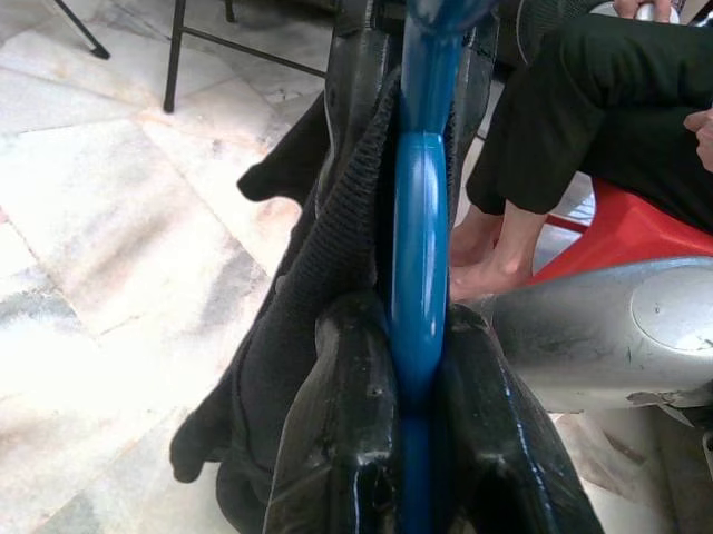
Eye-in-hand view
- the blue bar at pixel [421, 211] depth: 7.3 centimeters
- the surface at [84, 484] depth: 69.1 centimeters
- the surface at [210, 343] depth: 83.9 centimeters
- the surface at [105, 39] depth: 116.8 centimeters
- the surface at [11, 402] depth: 72.2 centimeters
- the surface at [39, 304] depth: 80.5 centimeters
